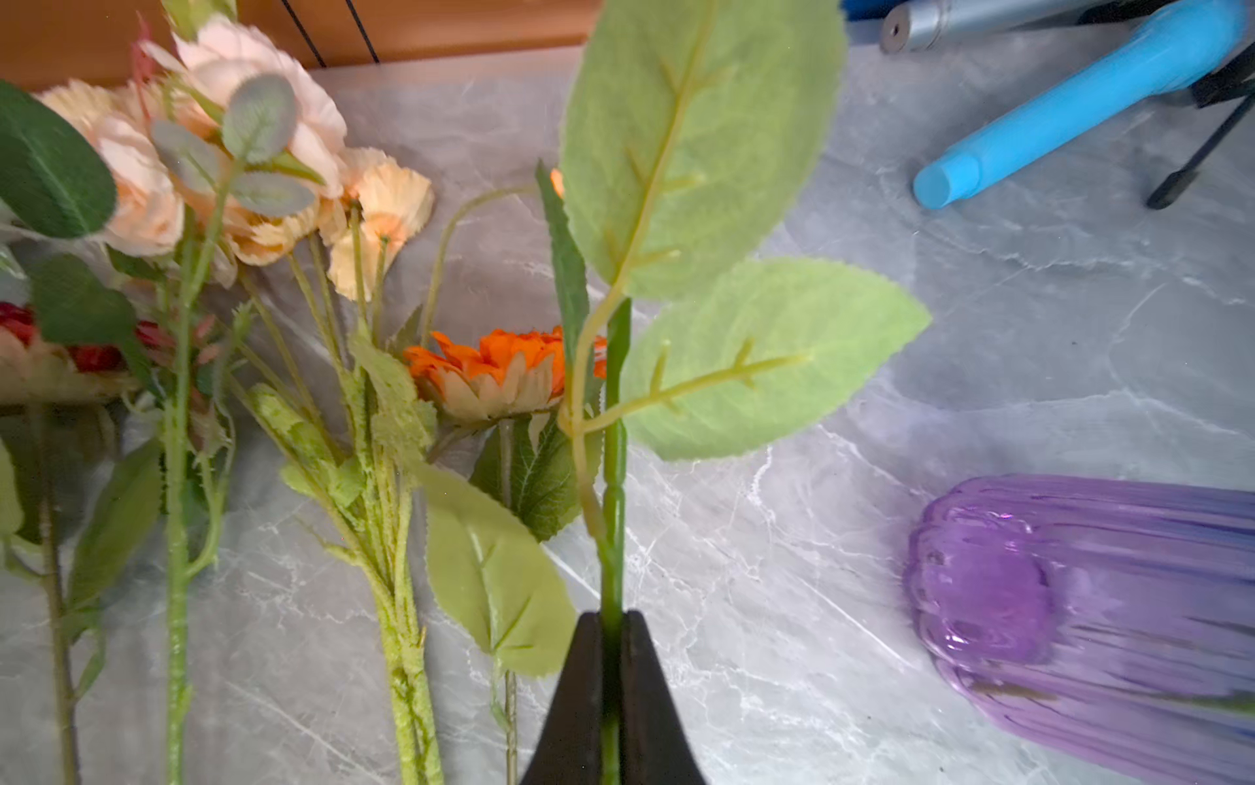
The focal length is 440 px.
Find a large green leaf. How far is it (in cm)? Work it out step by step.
Position in the image: (703, 96)
Edges: (563, 149), (820, 149)
Span in the image = 820 − 563 = 257 px
Real span ≈ 3.8 cm
Depth = focal length × real span ÷ span in the image = 440 × 3.8 ÷ 257 = 6.5 cm
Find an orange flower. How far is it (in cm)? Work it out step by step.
Position in the image: (499, 380)
Edges: (483, 337), (486, 420)
Span in the image = √((486 − 483)² + (420 − 337)²) = 83 px
Real span ≈ 3.4 cm
Depth = focal length × real span ÷ span in the image = 440 × 3.4 ÷ 83 = 18.0 cm
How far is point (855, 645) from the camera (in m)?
0.217
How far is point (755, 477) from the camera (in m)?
0.233
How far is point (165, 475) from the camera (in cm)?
19.9
